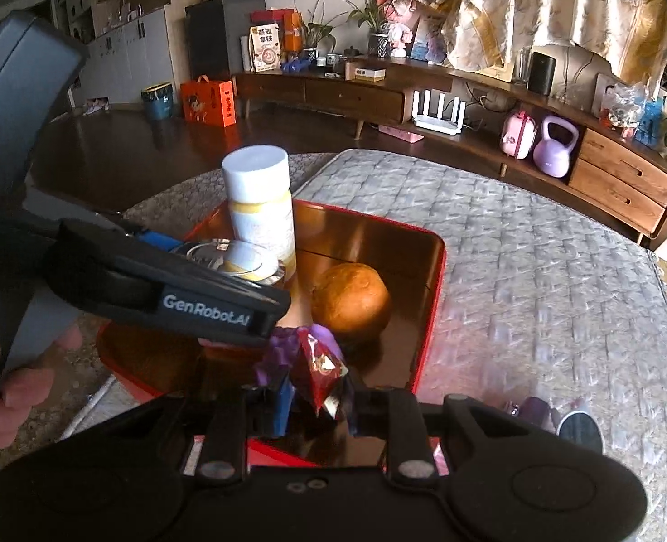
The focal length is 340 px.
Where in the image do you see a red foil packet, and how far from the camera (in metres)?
(321,375), 0.119 metres

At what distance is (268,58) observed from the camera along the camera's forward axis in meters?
1.77

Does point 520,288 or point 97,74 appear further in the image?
point 97,74

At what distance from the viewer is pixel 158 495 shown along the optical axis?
0.138 feet

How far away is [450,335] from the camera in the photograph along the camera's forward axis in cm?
24.7

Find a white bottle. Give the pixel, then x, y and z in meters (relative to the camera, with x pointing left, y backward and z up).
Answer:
[262, 198], at (0.044, -0.206, 0.046)

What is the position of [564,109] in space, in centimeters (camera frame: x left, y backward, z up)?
(-101.2, -109.5, 72.3)

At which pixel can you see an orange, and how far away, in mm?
(351, 298), 198 mm

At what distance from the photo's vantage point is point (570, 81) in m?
1.14

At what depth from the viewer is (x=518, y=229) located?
14.03 inches

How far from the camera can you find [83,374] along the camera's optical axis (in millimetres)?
210

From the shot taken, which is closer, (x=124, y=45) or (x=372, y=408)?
(x=372, y=408)

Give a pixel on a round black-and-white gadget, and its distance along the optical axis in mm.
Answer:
[578, 429], 157 mm

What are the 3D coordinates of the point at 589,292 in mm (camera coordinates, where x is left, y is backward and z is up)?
(-274, -284, -17)

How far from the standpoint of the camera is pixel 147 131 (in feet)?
6.89

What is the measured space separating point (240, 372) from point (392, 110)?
5.178 feet

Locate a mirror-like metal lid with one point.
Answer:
(234,262)

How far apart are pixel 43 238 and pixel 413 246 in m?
0.23

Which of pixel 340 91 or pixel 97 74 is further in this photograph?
pixel 97 74

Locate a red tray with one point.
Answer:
(433, 293)

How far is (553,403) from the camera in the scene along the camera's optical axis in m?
0.20

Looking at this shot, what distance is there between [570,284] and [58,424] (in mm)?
489

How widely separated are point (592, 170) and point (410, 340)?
1419 mm
